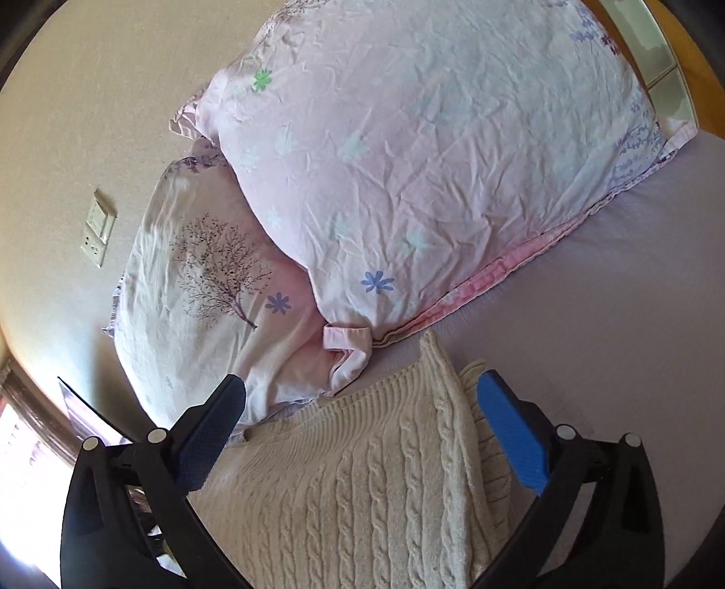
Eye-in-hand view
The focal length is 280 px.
the point at [384, 282] or the point at [142, 331] in front: the point at [384, 282]
range to the point at [261, 204]: 8.9 inches
the point at [141, 209] observed depth: 13.6 inches
viewer distance to the point at [367, 200]: 7.2 inches
lens-to-point at [409, 275] distance: 8.2 inches
